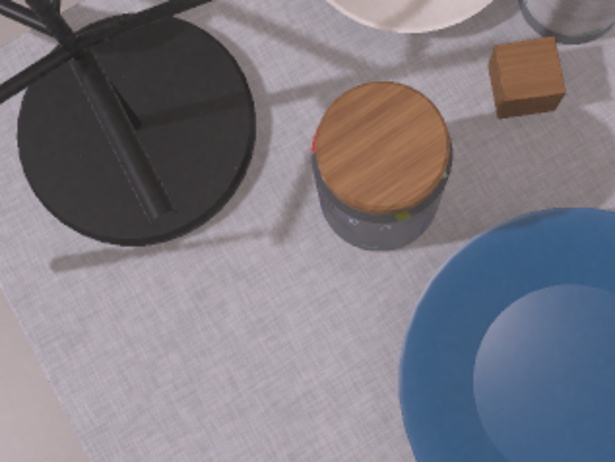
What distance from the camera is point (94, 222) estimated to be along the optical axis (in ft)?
2.00

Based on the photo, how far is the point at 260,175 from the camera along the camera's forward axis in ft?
2.05

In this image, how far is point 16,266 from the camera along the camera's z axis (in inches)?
24.53

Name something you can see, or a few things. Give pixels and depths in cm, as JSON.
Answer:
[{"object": "block", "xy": [526, 78], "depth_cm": 58.9}]

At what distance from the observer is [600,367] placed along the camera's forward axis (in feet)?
1.93

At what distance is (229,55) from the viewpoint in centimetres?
62.8

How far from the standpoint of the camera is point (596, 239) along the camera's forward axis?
1.943 ft

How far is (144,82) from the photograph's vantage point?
0.63 metres
